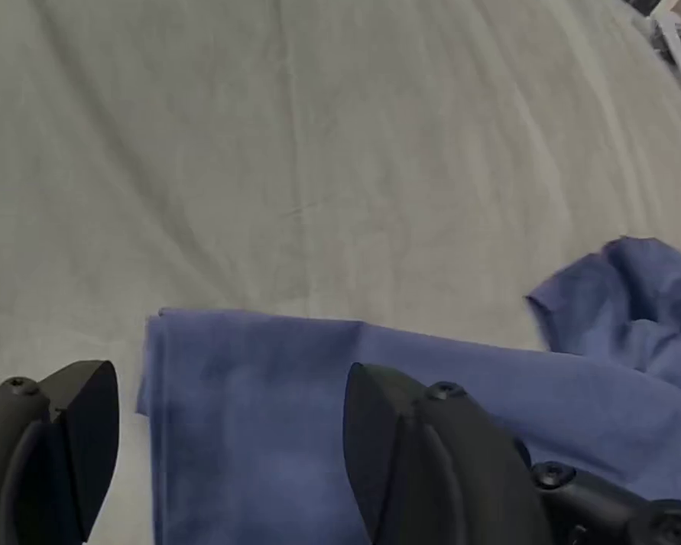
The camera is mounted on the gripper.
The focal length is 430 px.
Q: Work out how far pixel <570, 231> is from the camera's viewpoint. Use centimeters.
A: Approximately 30.6 cm.
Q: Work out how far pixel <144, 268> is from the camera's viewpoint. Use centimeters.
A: Approximately 16.5 cm.
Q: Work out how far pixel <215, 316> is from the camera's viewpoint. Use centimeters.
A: Approximately 15.1 cm.
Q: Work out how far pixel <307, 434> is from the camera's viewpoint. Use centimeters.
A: Approximately 15.9 cm.
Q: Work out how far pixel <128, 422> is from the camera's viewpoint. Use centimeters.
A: Approximately 14.0 cm.
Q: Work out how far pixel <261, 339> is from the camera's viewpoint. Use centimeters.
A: Approximately 15.5 cm.
